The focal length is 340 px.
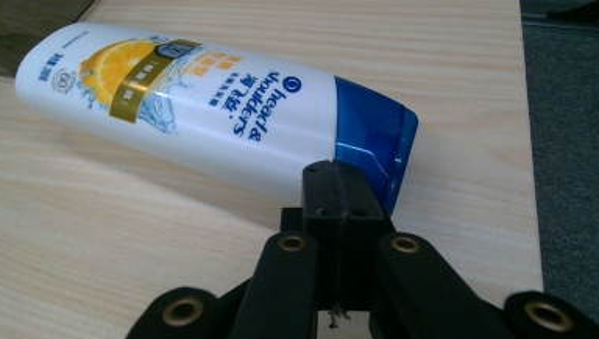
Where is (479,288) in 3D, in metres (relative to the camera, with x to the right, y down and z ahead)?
(0.062, 0.041, 0.118)

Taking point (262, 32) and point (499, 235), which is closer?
point (499, 235)

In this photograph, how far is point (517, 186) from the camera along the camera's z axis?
0.134 m

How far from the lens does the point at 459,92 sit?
158 mm

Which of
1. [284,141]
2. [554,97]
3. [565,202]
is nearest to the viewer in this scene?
[284,141]

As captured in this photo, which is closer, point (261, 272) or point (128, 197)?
point (261, 272)

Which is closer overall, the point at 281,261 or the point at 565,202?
the point at 281,261

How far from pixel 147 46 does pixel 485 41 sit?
164mm

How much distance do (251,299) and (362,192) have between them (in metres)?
0.039

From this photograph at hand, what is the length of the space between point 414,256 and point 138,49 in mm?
137

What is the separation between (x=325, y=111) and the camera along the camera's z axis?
11.8cm

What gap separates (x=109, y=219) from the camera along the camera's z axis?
0.469 feet

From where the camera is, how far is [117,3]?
21.7 centimetres

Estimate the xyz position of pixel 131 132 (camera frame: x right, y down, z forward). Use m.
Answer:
(-0.067, -0.015, 0.135)

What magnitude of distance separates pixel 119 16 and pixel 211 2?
0.195 feet

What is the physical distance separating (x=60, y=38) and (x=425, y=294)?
177 millimetres

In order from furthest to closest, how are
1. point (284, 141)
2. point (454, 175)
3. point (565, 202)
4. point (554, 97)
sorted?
point (554, 97) > point (565, 202) > point (454, 175) > point (284, 141)

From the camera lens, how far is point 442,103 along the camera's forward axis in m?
0.156

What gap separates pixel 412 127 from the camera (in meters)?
0.118

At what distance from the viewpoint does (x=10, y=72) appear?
0.186 metres

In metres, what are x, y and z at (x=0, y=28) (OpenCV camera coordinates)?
(-0.152, -0.071, 0.168)

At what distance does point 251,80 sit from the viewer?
0.126 metres

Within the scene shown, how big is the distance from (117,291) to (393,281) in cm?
11.2
